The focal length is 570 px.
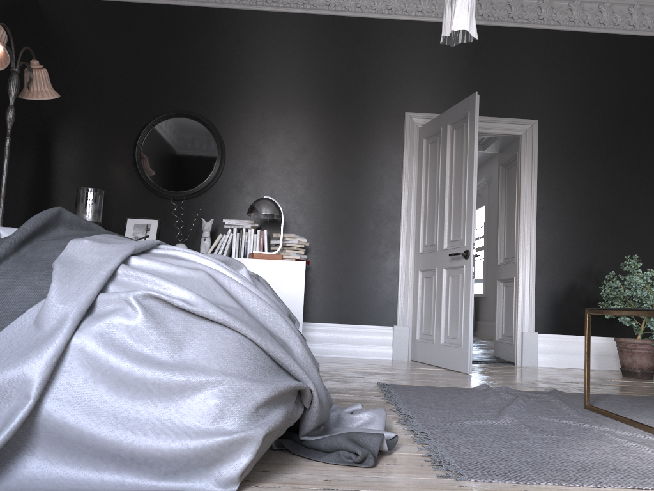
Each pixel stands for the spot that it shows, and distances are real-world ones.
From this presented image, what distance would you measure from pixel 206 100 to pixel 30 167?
188 cm

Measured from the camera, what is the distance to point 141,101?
5.77m

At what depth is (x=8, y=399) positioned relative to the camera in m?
1.42

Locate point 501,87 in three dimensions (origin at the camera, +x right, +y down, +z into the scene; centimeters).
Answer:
(183, -177, 592)

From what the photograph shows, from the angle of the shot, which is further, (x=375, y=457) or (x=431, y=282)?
(x=431, y=282)

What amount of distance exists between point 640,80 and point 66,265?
6206 mm

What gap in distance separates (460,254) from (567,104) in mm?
2415

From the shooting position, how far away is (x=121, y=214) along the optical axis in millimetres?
5665

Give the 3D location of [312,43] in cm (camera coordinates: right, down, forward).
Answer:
(-15, -222, 588)

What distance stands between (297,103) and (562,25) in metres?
2.91

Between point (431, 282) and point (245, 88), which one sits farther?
point (245, 88)

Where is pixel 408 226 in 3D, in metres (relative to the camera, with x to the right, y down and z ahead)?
(0.83, -0.31, 5.75)

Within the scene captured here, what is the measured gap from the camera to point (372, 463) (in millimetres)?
1795

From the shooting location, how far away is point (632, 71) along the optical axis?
598 cm

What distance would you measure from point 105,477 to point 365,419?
1.04 metres

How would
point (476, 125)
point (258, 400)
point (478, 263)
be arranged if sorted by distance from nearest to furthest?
point (258, 400) < point (476, 125) < point (478, 263)

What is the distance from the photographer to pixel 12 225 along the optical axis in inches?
221

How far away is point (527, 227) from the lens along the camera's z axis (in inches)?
228

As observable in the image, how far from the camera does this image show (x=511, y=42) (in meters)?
5.96

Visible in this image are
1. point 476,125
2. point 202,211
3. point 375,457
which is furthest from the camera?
point 202,211

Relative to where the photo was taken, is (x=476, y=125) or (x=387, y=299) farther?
(x=387, y=299)

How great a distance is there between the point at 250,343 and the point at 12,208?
16.0 ft

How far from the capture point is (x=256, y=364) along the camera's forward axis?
169 cm
